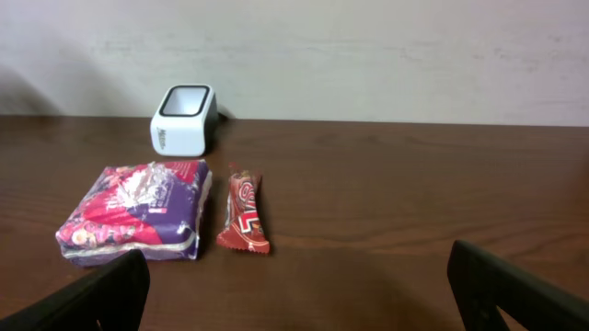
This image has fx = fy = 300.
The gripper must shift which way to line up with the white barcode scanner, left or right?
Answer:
Left.
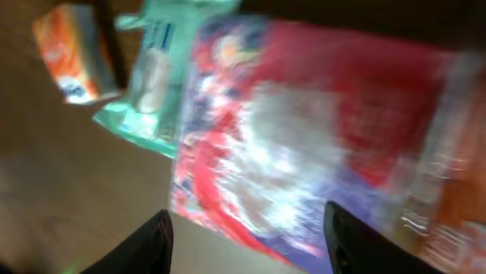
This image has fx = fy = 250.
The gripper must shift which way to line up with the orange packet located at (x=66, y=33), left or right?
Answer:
Left.
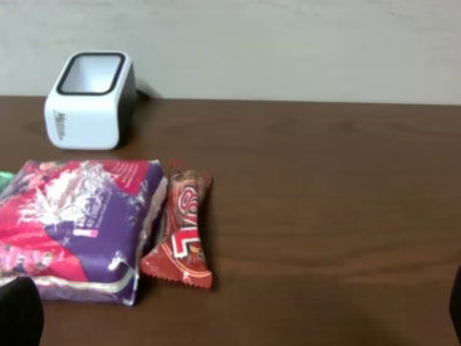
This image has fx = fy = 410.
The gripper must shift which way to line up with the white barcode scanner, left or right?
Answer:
Left.
